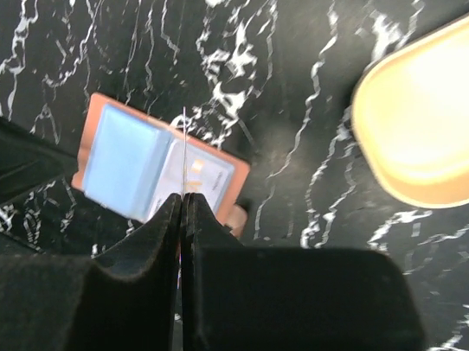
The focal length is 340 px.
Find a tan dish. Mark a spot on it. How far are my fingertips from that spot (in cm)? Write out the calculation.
Where the fingertips would meet: at (183, 198), depth: about 14.9 cm
Tan dish: at (415, 103), depth: about 23.4 cm
Ahead = object depth - fingertip depth = 23.4 - 14.9 = 8.5 cm
Right of the fingertips: about 15.6 cm
Down from the fingertips: about -5.7 cm
Distance = sqrt(ahead^2 + right^2 + down^2) = sqrt(8.5^2 + 15.6^2 + (-5.7)^2) = 18.7 cm
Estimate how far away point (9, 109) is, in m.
0.362
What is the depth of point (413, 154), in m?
0.243
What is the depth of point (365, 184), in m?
0.263
